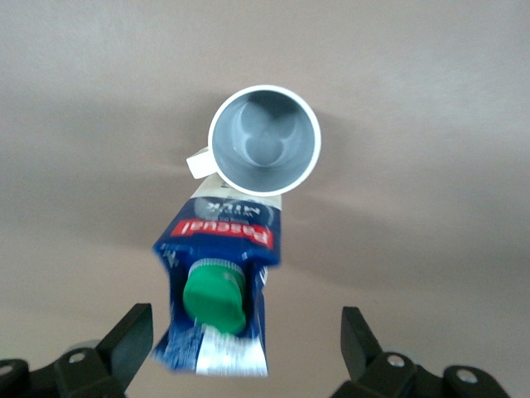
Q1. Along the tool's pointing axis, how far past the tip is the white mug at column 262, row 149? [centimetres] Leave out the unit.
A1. 16.1

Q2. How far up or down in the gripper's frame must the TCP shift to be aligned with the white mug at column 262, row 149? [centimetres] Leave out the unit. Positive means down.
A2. -10.0

